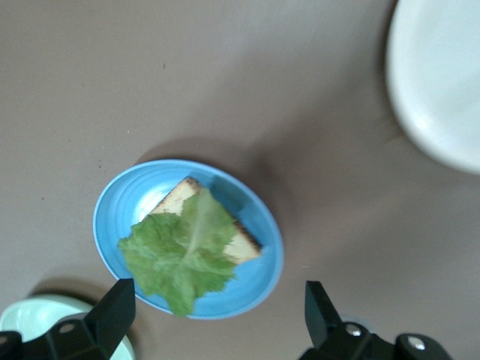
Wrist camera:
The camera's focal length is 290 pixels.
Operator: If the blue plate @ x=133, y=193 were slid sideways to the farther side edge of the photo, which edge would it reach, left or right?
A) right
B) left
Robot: A
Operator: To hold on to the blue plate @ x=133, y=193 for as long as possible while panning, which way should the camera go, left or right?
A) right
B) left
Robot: B
